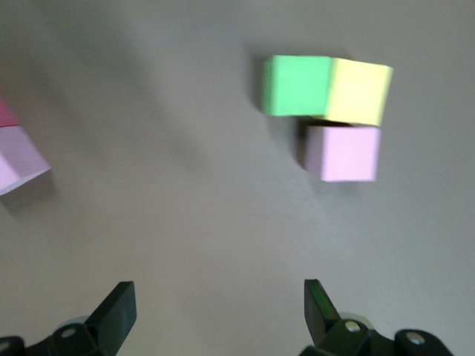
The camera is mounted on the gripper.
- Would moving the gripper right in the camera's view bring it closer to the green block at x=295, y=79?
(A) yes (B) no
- (A) yes
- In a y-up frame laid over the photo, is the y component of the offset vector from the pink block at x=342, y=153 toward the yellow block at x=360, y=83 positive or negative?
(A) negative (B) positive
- (B) positive
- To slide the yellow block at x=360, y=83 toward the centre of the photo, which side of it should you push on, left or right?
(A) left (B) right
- (B) right
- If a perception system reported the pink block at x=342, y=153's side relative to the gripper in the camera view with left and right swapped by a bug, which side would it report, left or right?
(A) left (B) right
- (A) left
